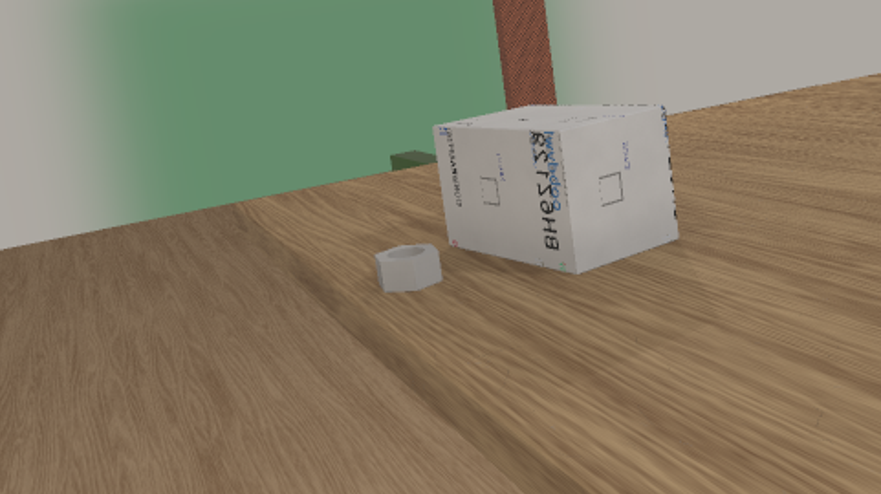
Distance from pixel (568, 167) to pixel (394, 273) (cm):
13
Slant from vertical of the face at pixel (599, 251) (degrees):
0
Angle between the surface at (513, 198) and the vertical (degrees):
0
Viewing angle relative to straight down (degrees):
76
